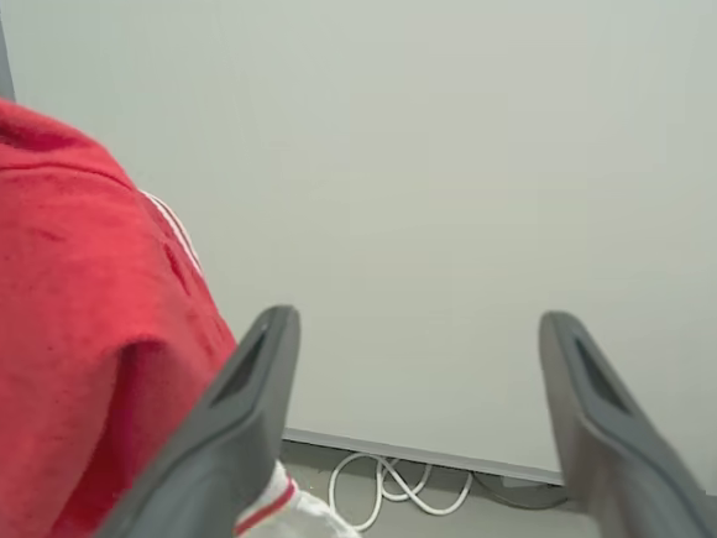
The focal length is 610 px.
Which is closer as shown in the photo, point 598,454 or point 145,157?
point 598,454

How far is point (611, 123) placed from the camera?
1.966 feet

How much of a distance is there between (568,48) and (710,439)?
483 millimetres

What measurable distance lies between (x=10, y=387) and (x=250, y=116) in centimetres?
62.9

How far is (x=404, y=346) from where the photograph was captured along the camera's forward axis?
30.06 inches

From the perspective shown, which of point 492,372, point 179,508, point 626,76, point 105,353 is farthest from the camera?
point 492,372

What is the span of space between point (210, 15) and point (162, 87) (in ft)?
0.35

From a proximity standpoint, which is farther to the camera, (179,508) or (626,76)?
(626,76)

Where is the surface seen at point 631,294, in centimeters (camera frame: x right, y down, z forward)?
(30.4, 2.9, 64.9)

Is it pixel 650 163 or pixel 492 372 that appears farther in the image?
pixel 492 372

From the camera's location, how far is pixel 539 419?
73.5 cm

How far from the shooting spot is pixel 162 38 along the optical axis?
730mm

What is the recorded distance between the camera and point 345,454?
36.63 inches

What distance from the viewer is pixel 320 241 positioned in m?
0.75

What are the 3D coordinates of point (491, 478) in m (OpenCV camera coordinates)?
(0.193, 0.308, 0.859)

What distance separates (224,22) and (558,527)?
746 mm

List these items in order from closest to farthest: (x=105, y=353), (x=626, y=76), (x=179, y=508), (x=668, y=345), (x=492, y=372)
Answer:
1. (x=179, y=508)
2. (x=105, y=353)
3. (x=626, y=76)
4. (x=668, y=345)
5. (x=492, y=372)

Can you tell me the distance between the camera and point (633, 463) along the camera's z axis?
70mm

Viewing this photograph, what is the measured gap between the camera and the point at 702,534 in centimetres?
6.1

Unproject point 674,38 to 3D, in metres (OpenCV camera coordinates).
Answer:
(0.301, -0.221, 0.556)

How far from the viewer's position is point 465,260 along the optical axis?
69.9 centimetres

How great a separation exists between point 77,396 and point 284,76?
620 mm

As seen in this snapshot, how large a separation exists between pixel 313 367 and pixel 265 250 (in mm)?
169
